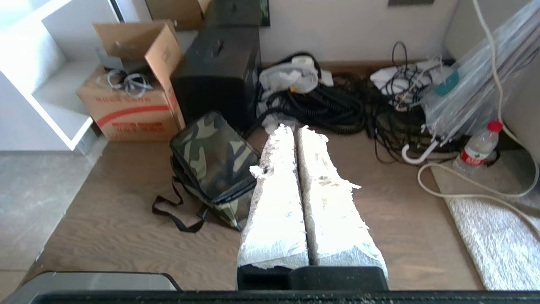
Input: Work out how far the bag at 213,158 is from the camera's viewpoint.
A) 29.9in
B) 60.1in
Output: A) 29.9in
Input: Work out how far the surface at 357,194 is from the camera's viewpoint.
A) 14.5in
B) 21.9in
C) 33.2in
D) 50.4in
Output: C) 33.2in
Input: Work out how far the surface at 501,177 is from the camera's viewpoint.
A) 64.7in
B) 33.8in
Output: B) 33.8in
